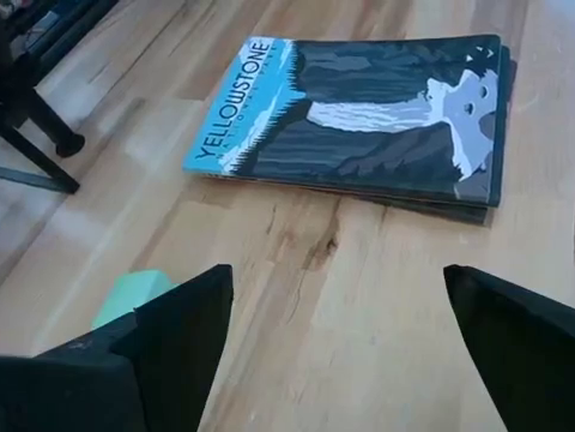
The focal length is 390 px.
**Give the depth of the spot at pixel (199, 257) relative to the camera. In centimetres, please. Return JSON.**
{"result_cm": 27.5}

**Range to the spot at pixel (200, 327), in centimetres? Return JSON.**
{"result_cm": 8.7}

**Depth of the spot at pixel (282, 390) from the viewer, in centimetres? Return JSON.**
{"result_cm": 21.2}

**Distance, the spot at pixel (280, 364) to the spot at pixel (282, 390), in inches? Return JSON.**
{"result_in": 0.6}

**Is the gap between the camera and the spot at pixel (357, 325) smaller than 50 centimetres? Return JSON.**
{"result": true}

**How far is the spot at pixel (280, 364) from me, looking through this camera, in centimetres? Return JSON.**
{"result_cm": 22.0}

